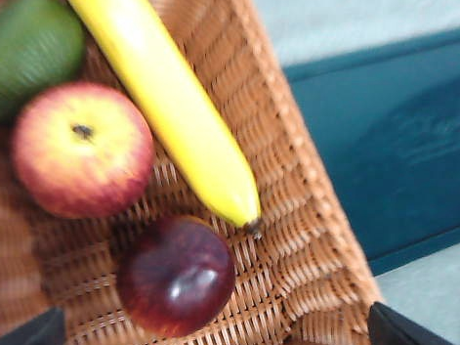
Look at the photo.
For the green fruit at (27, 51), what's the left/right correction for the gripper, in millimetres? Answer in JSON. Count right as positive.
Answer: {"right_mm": -101}
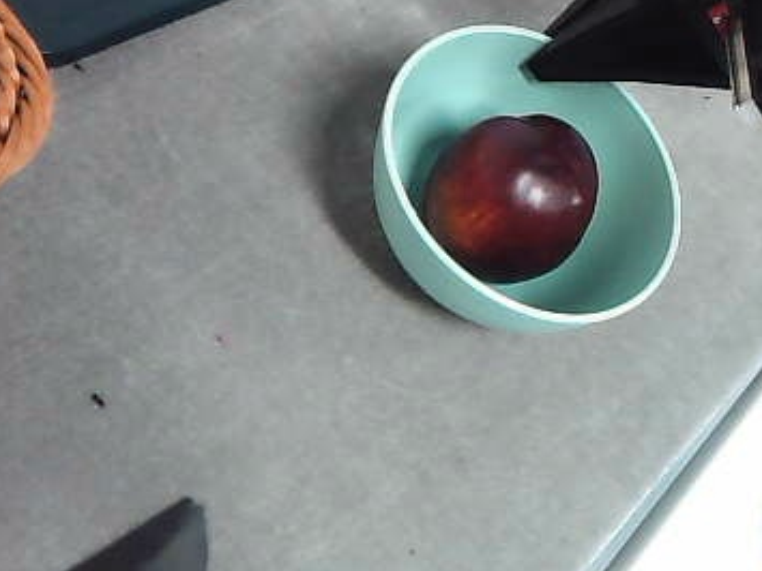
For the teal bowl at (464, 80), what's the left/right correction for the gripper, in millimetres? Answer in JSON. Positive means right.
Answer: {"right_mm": -10}
